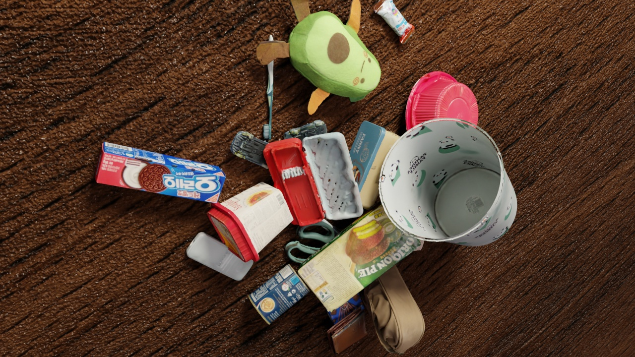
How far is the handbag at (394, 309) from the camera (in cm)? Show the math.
Edges: (377, 279), (412, 346)
Physical size across the view: about 17.2 cm
Size in pixels = sqrt((412 - 377)^2 + (346 - 279)^2) = 76 px
Focal length: about 460 px
Depth = focal length * physical size / size in pixels = 460 * 17.2 / 76 = 104.1 cm
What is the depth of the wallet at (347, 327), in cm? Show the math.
Edges: (330, 342), (365, 319)
Physical size across the view: about 10.0 cm
Size in pixels = sqrt((365 - 330)^2 + (342 - 319)^2) = 42 px
Depth = focal length * physical size / size in pixels = 460 * 10.0 / 42 = 109.5 cm
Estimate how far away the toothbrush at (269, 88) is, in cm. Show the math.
Edges: (271, 35), (267, 141)
Physical size across the view: about 19.6 cm
Size in pixels = sqrt((271 - 267)^2 + (141 - 35)^2) = 106 px
Depth = focal length * physical size / size in pixels = 460 * 19.6 / 106 = 85.1 cm
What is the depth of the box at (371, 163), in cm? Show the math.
Edges: (390, 131), (363, 207)
Physical size across the view: about 16.8 cm
Size in pixels = sqrt((390 - 363)^2 + (207 - 131)^2) = 81 px
Depth = focal length * physical size / size in pixels = 460 * 16.8 / 81 = 95.4 cm
